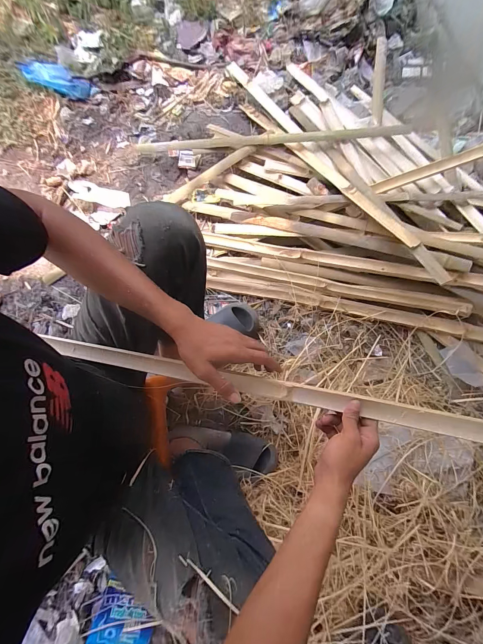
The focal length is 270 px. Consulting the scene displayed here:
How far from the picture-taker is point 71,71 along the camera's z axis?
44.59 inches

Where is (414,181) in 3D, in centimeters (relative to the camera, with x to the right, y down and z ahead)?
(51.9, -41.0, 81.1)

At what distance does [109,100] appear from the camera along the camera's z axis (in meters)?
1.126

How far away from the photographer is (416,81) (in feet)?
3.694

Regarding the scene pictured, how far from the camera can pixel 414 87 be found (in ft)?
3.701

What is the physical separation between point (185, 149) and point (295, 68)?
23.37 inches

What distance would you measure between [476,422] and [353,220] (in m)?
0.639

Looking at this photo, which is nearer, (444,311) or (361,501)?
(361,501)

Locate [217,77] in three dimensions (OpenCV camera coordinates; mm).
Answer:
(-81, -920, 1125)

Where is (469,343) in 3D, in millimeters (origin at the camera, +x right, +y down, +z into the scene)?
(677, 70, 757)

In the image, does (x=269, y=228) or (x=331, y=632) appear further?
(x=269, y=228)

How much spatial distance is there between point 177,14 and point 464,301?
4.971ft

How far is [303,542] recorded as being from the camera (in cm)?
30.9

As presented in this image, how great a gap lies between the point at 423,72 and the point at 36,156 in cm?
150.6

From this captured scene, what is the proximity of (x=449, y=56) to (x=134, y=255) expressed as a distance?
1508 millimetres

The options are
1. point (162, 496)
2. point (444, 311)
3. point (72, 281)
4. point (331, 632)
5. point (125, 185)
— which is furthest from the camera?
point (125, 185)

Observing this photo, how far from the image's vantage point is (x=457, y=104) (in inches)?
40.40

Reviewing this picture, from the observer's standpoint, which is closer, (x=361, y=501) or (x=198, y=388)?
(x=361, y=501)

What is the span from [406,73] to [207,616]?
173.7 centimetres

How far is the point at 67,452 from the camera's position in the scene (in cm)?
47.9

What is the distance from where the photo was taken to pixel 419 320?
2.533ft

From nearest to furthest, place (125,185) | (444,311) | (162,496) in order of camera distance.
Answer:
(162,496)
(444,311)
(125,185)

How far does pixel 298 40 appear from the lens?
1181 millimetres
